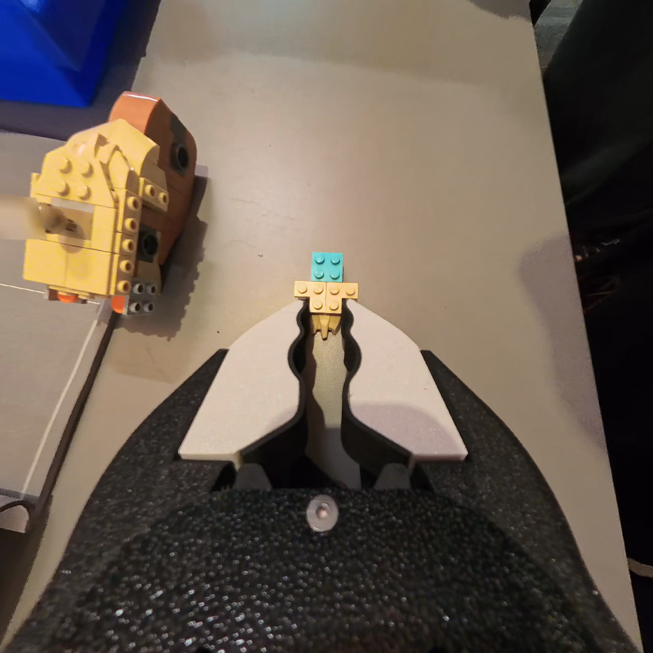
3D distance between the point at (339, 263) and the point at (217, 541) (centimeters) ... 12
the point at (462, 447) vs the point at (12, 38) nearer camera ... point at (462, 447)
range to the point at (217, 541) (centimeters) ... 5
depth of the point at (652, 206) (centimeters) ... 14
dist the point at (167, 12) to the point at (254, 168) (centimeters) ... 15
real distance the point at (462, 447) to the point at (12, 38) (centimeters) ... 26
